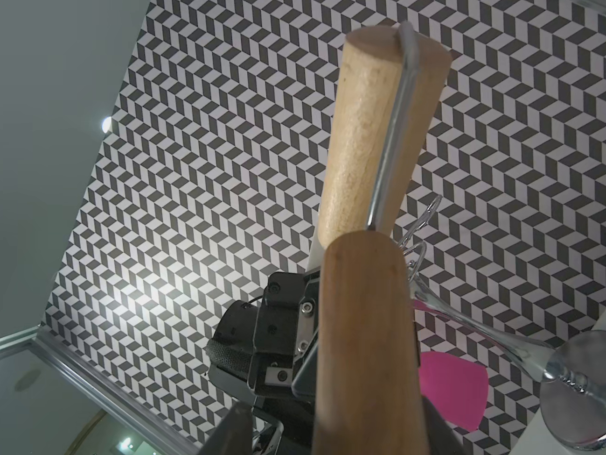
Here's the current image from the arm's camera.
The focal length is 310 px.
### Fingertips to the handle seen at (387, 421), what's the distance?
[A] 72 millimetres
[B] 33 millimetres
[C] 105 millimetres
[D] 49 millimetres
B

